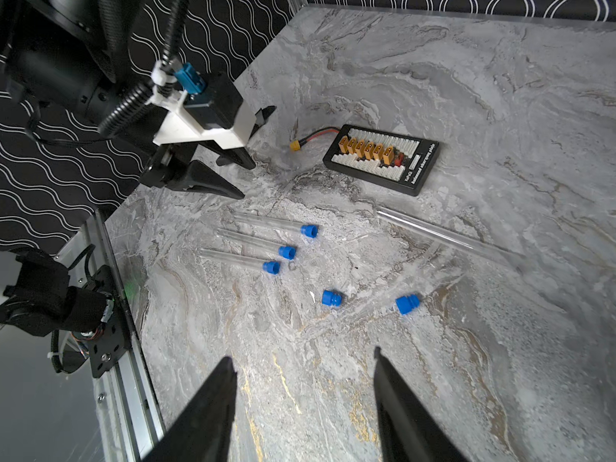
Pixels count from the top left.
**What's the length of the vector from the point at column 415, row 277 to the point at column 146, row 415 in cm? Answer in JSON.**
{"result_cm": 38.5}

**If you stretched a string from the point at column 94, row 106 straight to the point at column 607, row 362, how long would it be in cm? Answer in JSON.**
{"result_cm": 47.1}

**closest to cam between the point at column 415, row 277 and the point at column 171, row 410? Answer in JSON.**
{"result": "point at column 415, row 277"}

